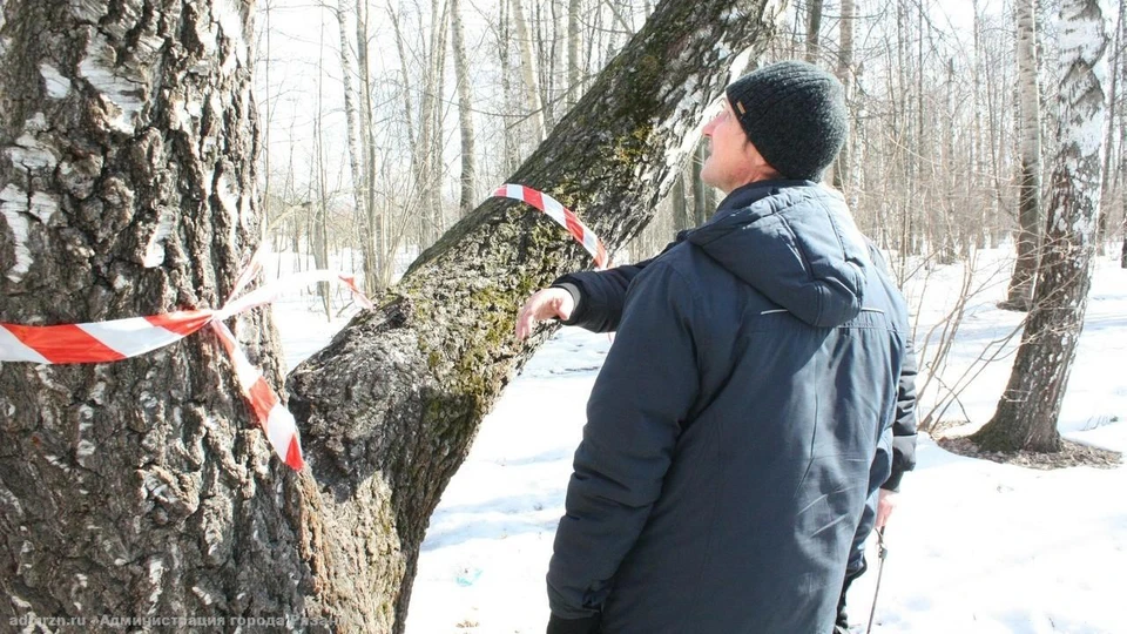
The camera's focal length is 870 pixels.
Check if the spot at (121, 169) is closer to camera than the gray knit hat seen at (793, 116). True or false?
True.
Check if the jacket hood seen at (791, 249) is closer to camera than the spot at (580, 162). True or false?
True.
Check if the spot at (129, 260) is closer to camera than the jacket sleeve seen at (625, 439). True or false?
True.
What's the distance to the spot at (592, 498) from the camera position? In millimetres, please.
Around 1486 mm.
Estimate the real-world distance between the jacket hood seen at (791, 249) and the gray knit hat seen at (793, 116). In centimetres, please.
Around 25 cm.
